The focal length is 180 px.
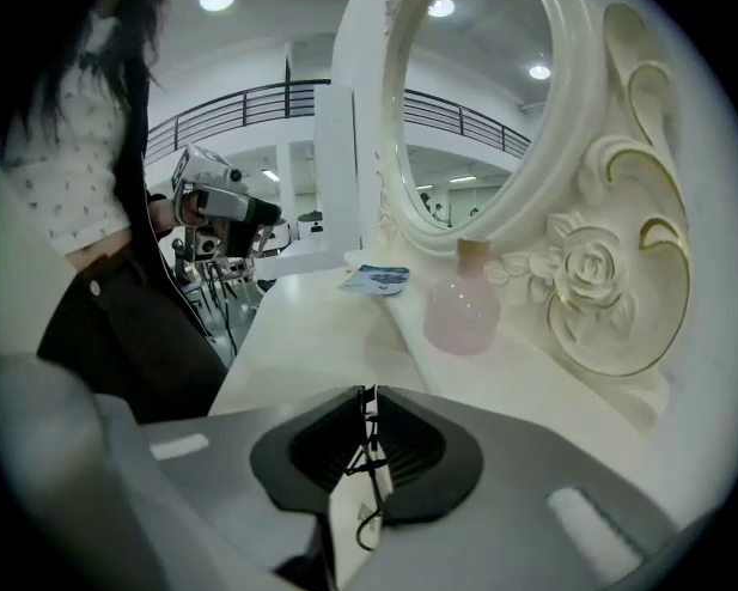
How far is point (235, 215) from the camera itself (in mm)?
148

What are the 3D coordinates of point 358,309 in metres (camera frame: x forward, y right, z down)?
(0.436, -0.026, 0.033)

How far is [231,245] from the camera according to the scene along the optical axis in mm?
222

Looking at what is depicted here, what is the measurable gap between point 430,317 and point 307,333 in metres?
0.264

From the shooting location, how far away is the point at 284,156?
2364mm

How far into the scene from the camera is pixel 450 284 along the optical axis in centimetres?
16.6

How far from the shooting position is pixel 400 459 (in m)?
0.076

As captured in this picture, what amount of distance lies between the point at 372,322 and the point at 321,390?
7.19 inches

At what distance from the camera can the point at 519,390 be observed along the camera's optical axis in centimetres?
11.1

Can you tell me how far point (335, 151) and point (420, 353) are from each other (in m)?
1.307

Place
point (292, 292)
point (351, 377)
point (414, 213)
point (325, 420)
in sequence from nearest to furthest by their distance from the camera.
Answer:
point (325, 420) → point (351, 377) → point (414, 213) → point (292, 292)

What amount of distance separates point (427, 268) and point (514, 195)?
21.5 centimetres

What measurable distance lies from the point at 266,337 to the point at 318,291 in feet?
0.783

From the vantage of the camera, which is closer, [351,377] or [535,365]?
[535,365]

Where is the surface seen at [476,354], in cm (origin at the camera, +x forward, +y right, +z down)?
(15.4, 10.4, 5.7)

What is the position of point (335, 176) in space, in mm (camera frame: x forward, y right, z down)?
(1052, -221, -778)

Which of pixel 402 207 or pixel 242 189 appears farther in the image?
pixel 402 207

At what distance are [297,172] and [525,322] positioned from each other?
12.259 ft

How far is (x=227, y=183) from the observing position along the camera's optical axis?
193 millimetres

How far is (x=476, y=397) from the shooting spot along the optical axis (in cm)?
11.5

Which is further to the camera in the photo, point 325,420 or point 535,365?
point 535,365

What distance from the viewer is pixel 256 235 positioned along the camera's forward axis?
21.1 cm

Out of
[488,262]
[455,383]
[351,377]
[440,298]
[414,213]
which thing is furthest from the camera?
[414,213]
